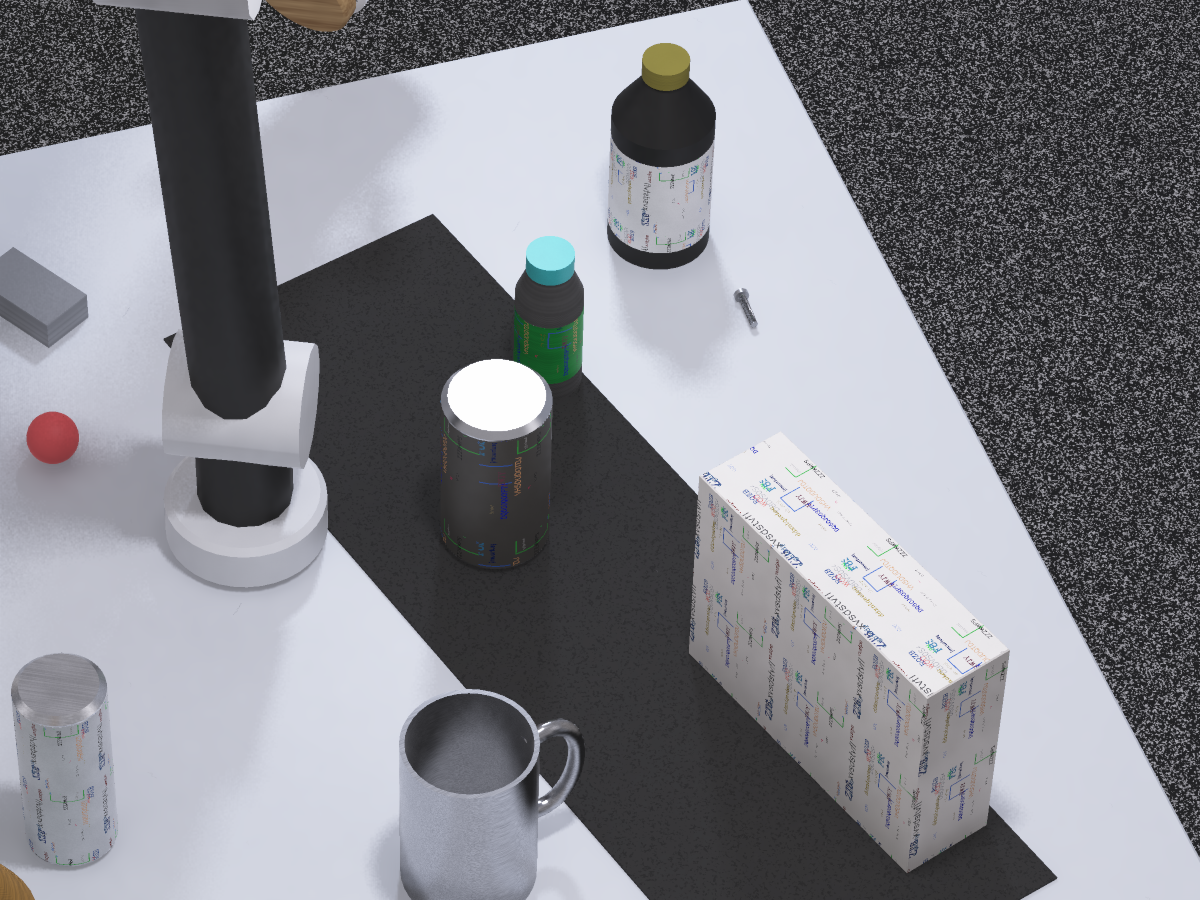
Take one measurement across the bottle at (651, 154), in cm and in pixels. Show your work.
Actual size ≈ 6.5 cm
Endpoints: (610, 153), (713, 158)
Size in the image = √((713 - 610)² + (158 - 153)²) = 103 px
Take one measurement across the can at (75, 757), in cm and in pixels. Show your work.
Actual size ≈ 5.3 cm
Endpoints: (18, 764), (112, 754)
Size in the image = √((112 - 18)² + (764 - 754)²) = 95 px
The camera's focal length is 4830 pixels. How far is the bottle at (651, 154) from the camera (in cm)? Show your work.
Depth = focal length · actual size / size in the image = 4830 · 6.5 / 103 = 304.8 cm
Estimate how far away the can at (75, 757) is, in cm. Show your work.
Depth = focal length · actual size / size in the image = 4830 · 5.3 / 95 = 269.5 cm
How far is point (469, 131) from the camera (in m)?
3.177
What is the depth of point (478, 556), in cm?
290.5
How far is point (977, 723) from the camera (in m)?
2.707
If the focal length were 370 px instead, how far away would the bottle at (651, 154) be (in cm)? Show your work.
Depth = focal length · actual size / size in the image = 370 · 6.5 / 103 = 23.3 cm
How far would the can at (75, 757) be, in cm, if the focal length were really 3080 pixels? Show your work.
Depth = focal length · actual size / size in the image = 3080 · 5.3 / 95 = 171.8 cm
